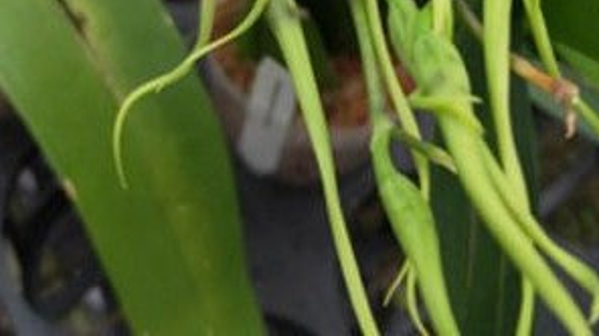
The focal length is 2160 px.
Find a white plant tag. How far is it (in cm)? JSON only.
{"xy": [268, 118], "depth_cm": 69.9}
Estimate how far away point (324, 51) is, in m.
0.735
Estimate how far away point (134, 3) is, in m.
0.650
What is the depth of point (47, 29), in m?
0.635
